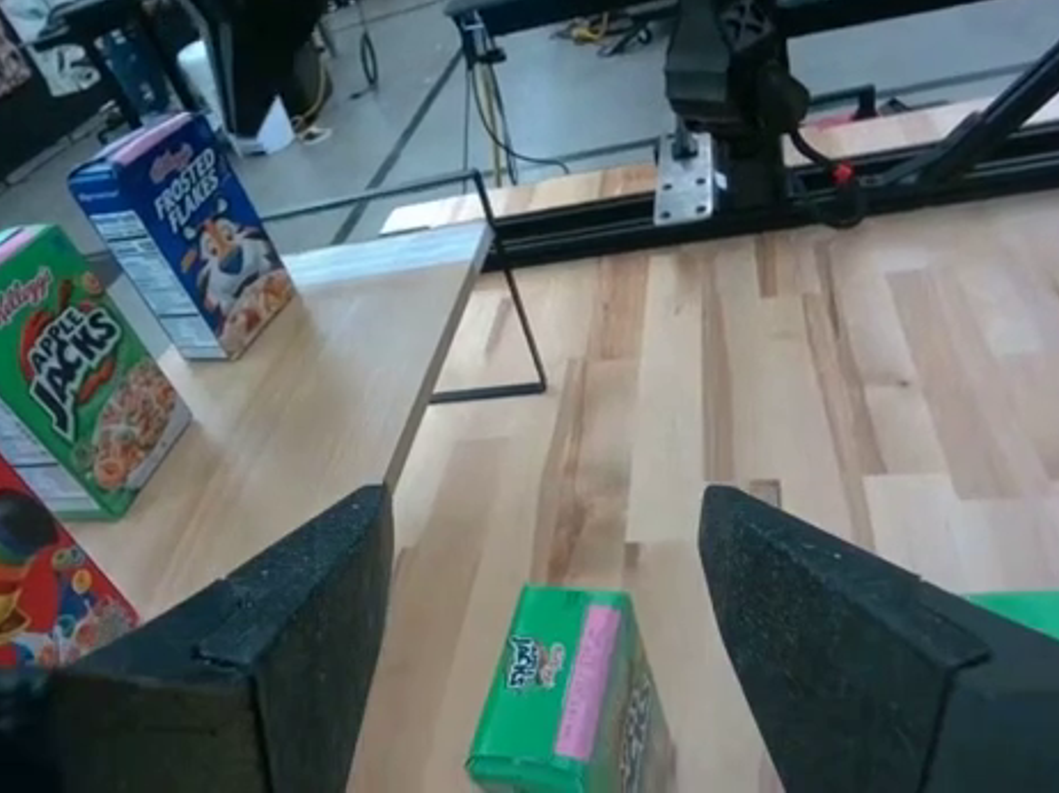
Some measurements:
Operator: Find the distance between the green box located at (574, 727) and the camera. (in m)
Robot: 0.231 m
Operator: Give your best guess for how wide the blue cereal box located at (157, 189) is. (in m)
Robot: 0.081 m
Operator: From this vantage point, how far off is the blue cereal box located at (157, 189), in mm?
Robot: 387 mm
